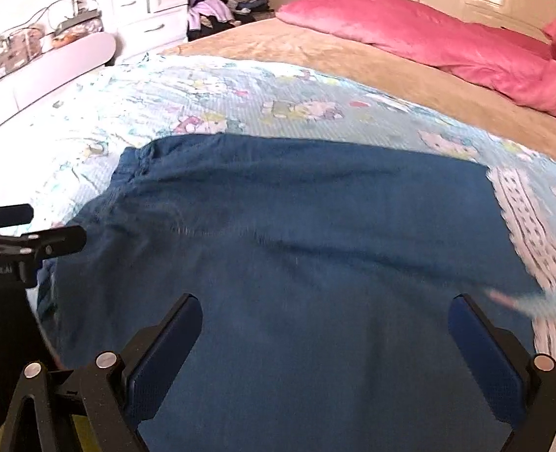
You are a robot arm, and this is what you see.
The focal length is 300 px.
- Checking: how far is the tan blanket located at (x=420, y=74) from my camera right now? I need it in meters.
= 0.626
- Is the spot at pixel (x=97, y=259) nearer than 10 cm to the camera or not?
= No
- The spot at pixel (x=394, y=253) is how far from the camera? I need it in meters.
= 0.230
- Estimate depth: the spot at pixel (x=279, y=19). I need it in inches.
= 47.2
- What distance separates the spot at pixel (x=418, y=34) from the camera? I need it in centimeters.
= 71.3
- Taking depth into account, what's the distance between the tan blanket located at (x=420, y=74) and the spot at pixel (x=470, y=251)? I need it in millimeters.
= 589
